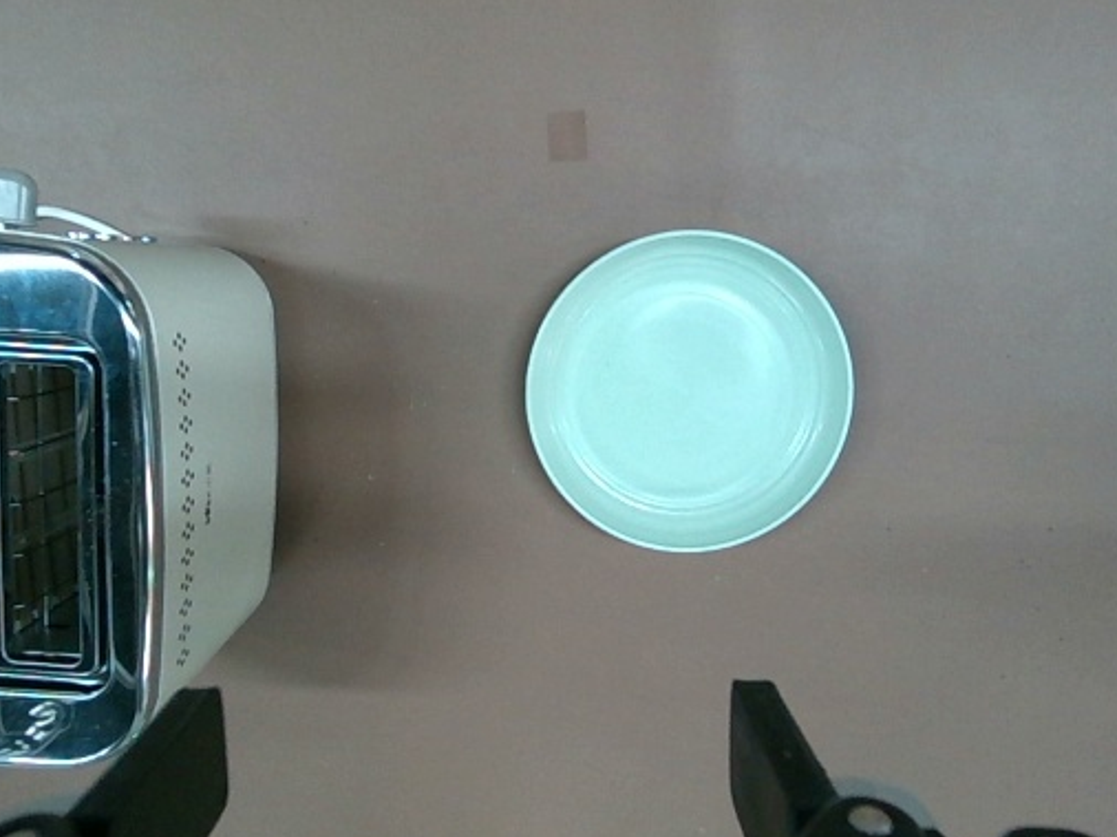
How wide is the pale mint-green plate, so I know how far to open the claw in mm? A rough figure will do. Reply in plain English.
The pale mint-green plate measures 200 millimeters across.

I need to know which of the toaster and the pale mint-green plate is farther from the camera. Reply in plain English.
Between the pale mint-green plate and the toaster, the one that lies farther from the camera is the pale mint-green plate.

